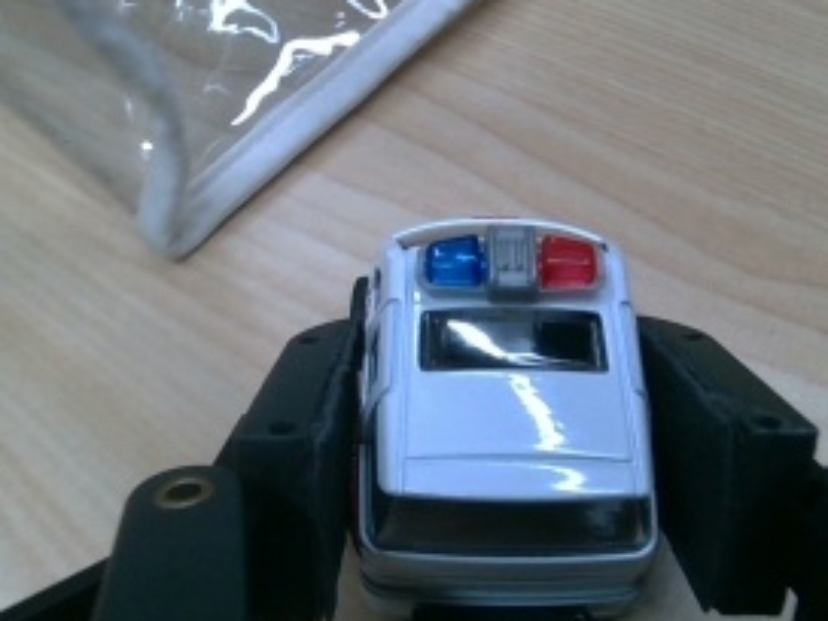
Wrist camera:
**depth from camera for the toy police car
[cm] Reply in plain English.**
I'd say 7.0 cm.

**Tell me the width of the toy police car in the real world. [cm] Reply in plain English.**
It's about 3.3 cm across.

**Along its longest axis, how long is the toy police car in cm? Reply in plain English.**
Best guess, 4.8 cm.

